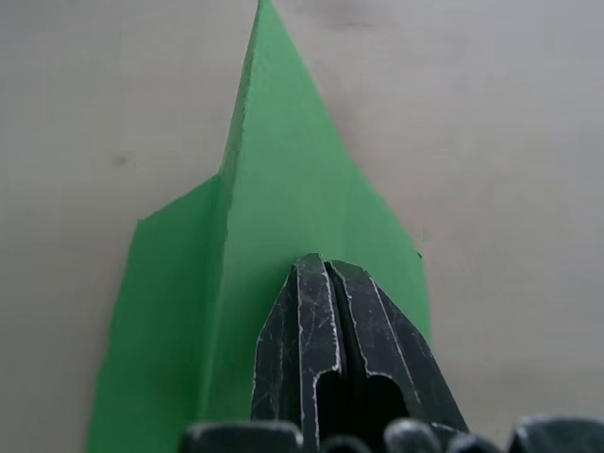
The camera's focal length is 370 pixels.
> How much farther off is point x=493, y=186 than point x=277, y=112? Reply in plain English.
Around 4.3cm, I think.
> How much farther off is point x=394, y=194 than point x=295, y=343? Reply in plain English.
Around 7.7cm, I think.
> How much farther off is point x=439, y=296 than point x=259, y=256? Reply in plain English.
Around 3.2cm, I think.
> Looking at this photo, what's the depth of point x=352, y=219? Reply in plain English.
That's 12.5cm.
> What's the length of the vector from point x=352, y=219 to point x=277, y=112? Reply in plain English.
Around 4.4cm, point to point.
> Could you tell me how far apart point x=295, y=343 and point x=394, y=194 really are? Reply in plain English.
The distance is about 9.0cm.
